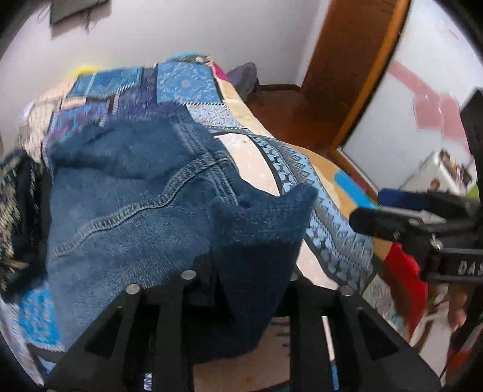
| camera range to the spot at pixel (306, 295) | 66 mm |
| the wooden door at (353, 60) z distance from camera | 1149 mm |
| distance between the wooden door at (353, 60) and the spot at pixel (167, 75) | 1699 mm |
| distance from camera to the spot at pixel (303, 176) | 247 mm |
